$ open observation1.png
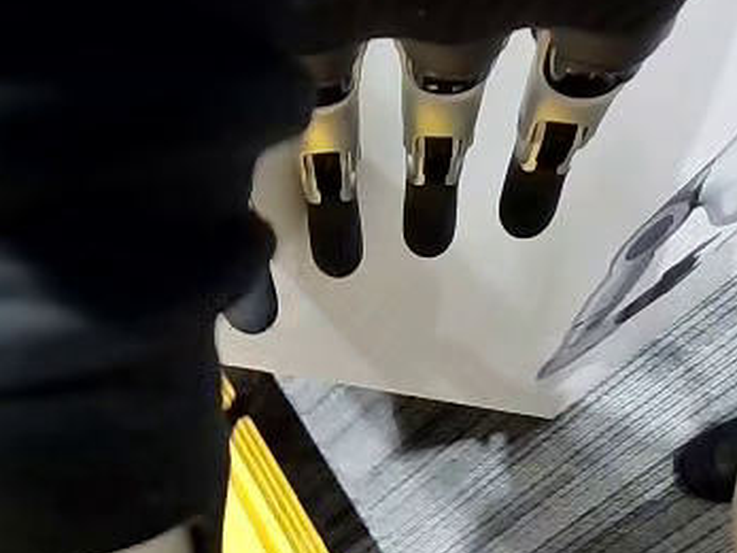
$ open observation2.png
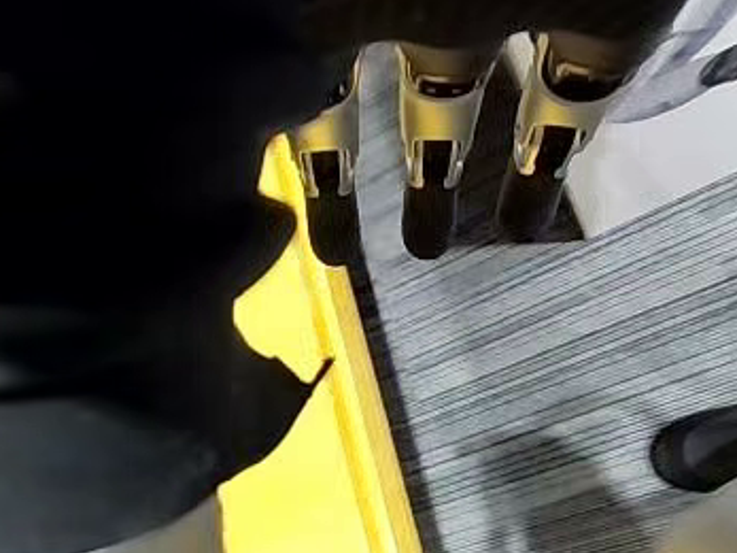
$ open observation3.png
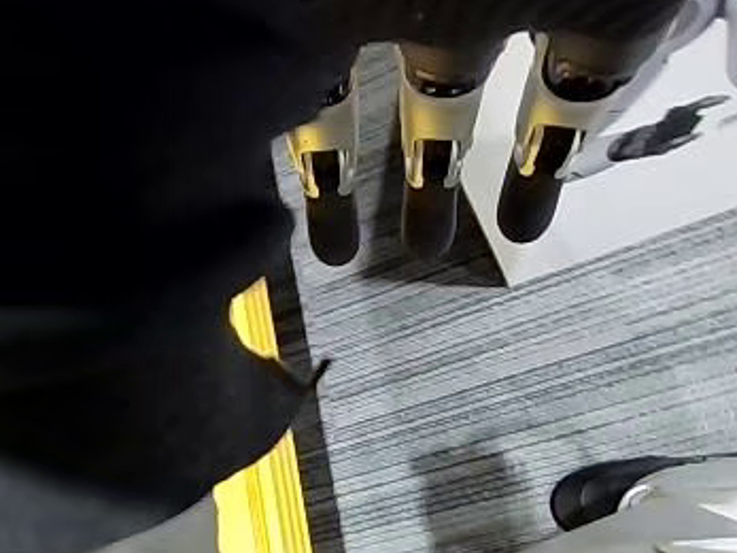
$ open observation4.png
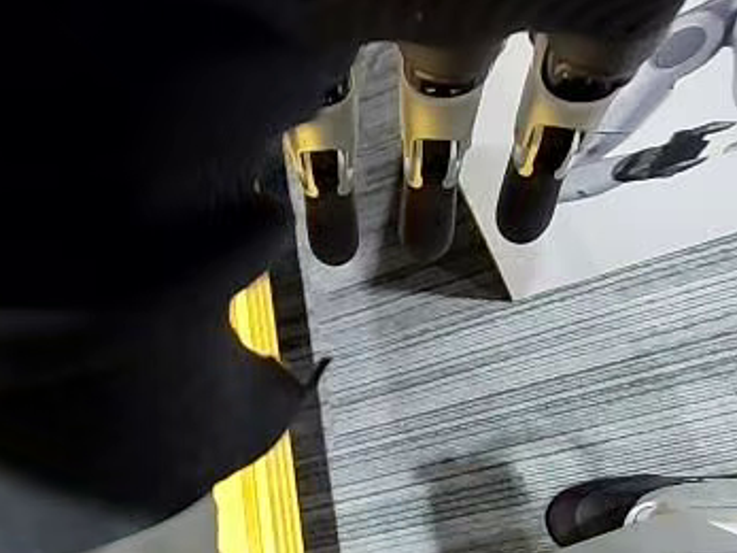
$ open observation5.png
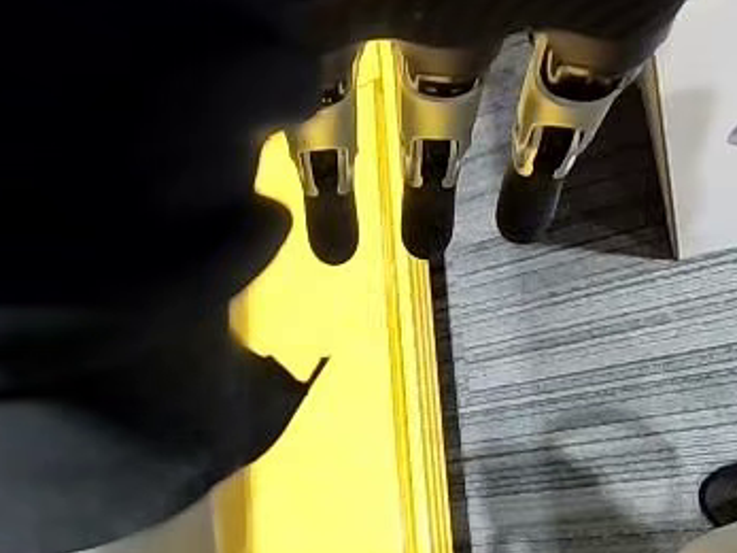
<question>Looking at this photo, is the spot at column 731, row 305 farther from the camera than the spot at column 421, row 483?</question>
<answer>yes</answer>
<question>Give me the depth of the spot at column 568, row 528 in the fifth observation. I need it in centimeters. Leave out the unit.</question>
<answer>52.8</answer>
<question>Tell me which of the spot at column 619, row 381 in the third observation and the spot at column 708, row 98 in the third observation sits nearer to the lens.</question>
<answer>spot at column 708, row 98 in the third observation</answer>
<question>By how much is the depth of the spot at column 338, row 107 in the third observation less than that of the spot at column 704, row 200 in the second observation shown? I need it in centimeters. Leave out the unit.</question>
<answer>41.2</answer>
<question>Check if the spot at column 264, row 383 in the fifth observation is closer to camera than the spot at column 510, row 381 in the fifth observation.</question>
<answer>yes</answer>
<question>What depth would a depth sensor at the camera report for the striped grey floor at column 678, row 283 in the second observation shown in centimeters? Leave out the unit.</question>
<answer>53.1</answer>
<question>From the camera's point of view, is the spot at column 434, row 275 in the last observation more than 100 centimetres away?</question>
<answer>no</answer>
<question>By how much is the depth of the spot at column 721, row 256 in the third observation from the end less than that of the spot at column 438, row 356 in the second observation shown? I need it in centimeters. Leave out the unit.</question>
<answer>8.3</answer>
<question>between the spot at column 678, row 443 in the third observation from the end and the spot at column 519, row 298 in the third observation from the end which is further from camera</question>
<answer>spot at column 519, row 298 in the third observation from the end</answer>
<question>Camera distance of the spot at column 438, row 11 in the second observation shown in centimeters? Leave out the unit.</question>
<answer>6.8</answer>
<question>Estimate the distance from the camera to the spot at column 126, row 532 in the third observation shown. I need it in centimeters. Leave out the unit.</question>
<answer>5.9</answer>
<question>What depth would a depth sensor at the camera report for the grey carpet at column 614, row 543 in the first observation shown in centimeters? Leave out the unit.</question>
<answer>50.5</answer>
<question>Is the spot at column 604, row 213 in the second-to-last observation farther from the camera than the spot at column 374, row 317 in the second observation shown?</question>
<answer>no</answer>
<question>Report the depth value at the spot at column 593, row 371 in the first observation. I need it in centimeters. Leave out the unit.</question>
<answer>49.5</answer>
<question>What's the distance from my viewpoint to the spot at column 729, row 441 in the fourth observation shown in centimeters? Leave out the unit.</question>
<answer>49.4</answer>
